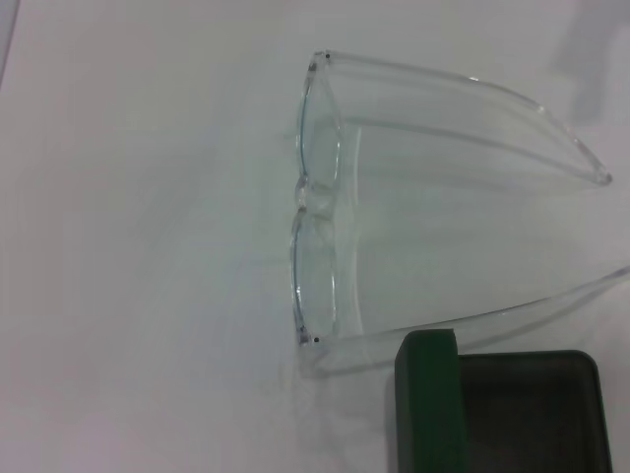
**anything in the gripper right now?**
No grip on anything is visible in this view.

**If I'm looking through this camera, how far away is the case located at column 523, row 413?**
10 inches

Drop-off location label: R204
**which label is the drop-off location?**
It's R204.

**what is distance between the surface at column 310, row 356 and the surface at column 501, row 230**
4 inches

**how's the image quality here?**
It's a bit soft and grainy, with dull, diffuse lighting and faint shadows.

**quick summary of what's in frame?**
A pair of clear-framed glasses lies open on a plain whitish surface, with a dark green, box-like object with a dark inside at the lower right.

